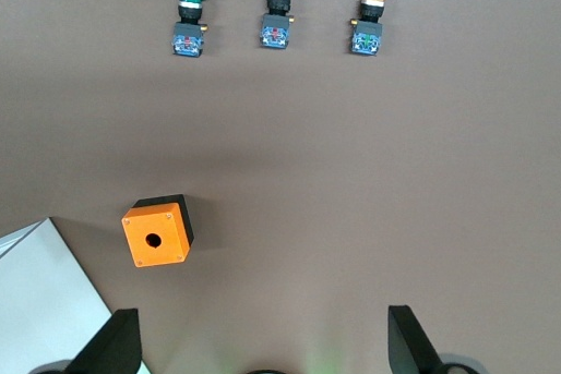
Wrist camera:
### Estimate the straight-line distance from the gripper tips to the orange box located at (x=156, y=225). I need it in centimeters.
44.2 cm

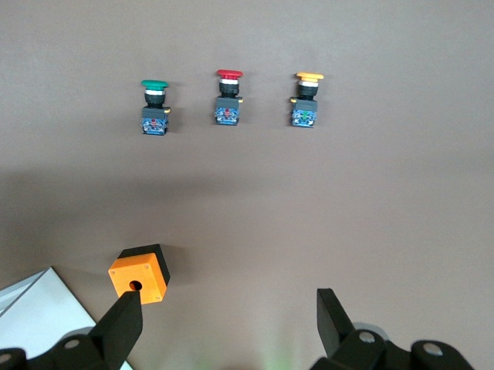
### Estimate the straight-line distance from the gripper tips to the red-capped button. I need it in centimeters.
33.6 cm

